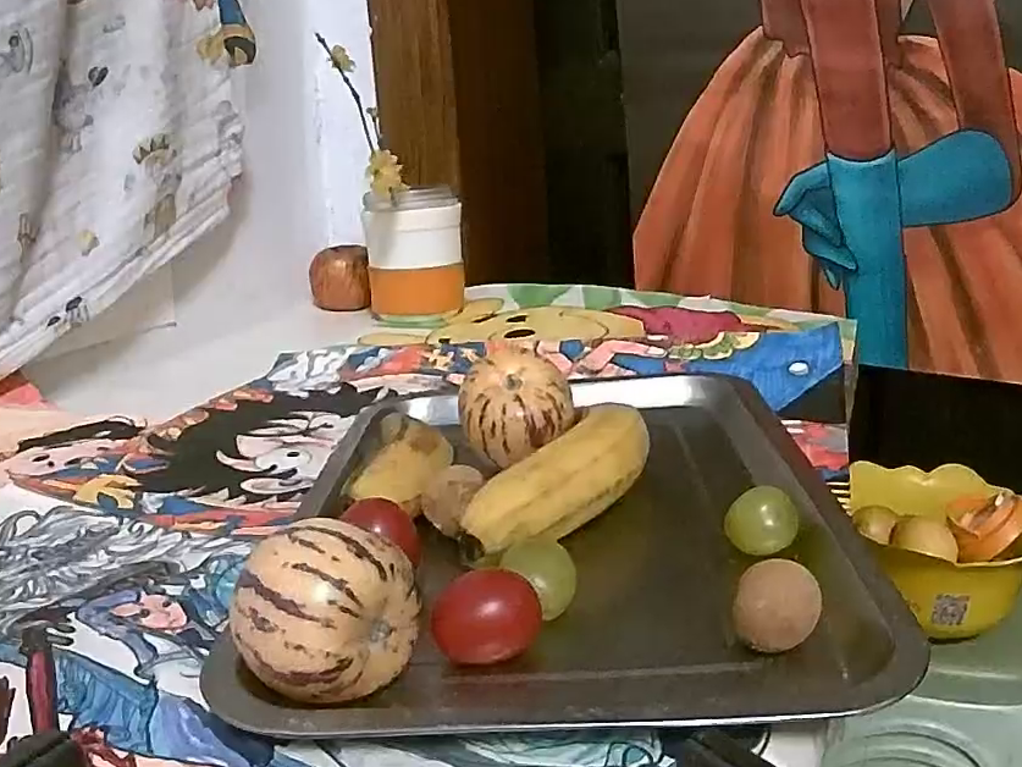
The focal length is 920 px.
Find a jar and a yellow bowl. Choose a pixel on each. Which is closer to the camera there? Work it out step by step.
Jar: pixel (414, 237), depth ≈ 70.5 cm
Yellow bowl: pixel (956, 601), depth ≈ 62.8 cm
Depths: 62.8 < 70.5
Closer: yellow bowl
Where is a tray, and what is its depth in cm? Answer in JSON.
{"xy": [645, 650], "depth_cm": 26.0}
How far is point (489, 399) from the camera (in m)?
0.384
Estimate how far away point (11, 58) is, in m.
0.485
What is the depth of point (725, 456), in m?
0.388
